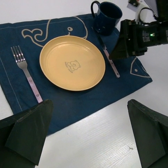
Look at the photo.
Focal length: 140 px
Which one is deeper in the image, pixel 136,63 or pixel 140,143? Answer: pixel 136,63
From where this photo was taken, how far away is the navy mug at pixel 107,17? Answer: 18.1 inches
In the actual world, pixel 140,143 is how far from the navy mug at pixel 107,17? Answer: 17.7 inches
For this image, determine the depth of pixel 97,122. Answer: 14.9 inches
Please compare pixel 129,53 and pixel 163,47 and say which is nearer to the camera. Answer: pixel 129,53
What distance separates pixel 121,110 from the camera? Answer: 16.3 inches
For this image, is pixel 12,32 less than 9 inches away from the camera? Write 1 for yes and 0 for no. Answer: 0
